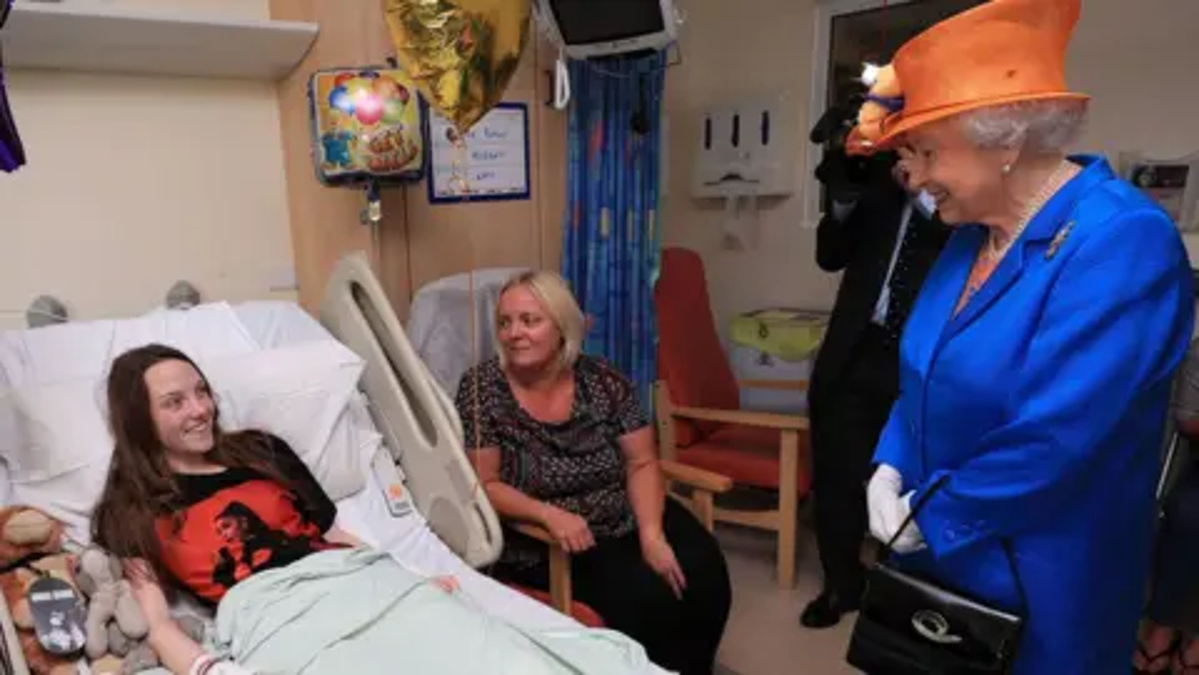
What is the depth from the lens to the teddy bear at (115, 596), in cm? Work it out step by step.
Opposite edges: (100, 548), (113, 655)
Actual size across the view ≈ 17.9 cm
Size in pixels = sqrt((113 - 100)^2 + (655 - 548)^2) = 108 px
Focal length ≈ 810 px
Depth = focal length * actual size / size in pixels = 810 * 17.9 / 108 = 134.2 cm
